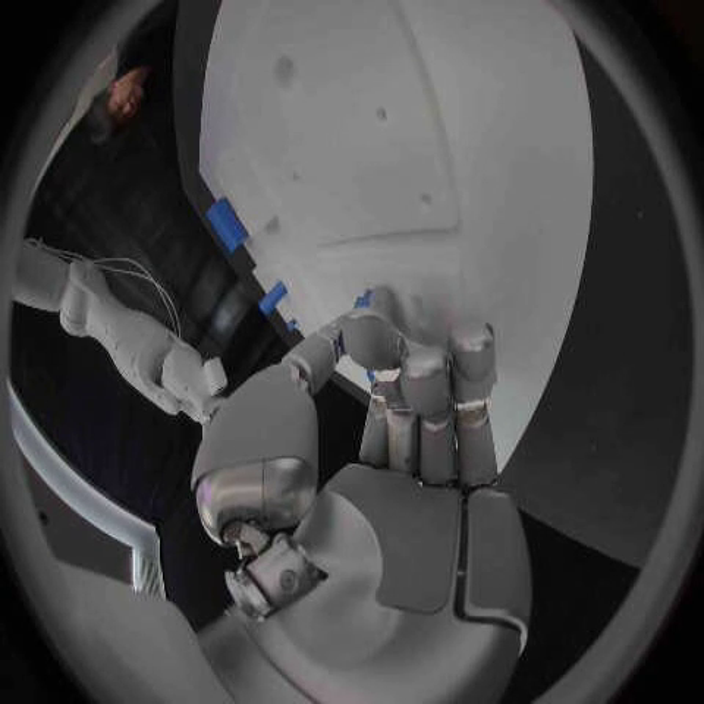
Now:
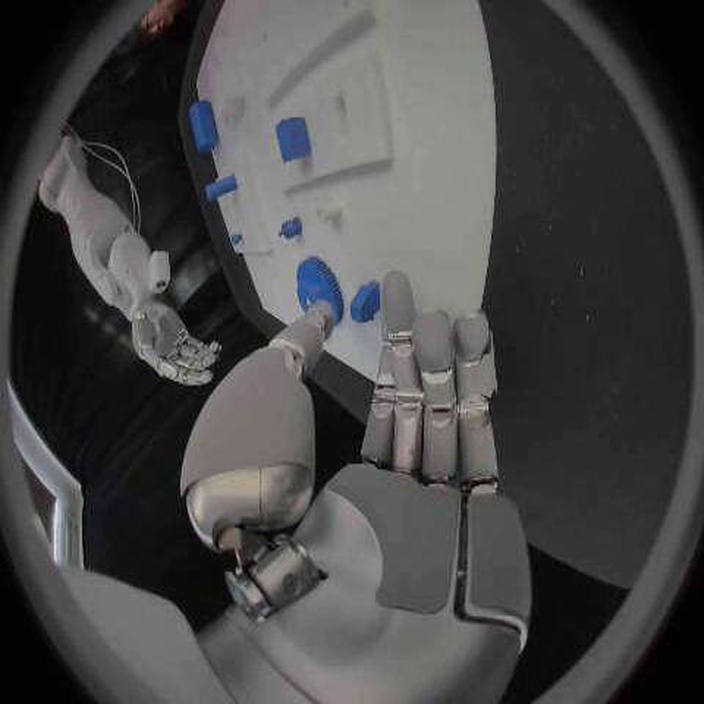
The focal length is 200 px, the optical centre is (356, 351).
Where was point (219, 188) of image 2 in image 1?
[272, 298]
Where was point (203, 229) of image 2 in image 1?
[232, 272]
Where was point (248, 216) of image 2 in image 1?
[303, 313]
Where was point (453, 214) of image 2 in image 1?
[514, 383]
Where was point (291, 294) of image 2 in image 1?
[356, 367]
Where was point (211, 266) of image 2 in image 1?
[247, 301]
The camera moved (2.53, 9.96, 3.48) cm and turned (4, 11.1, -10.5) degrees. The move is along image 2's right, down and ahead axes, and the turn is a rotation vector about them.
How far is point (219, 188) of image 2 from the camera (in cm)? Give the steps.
Same point in image 1: (272, 298)
Lens distortion: too large to triangulate
Depth by eye ≈ 17.2 cm
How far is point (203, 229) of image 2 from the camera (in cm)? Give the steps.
Same point in image 1: (232, 272)
Lens distortion: too large to triangulate
Depth by eye ≈ 85.4 cm
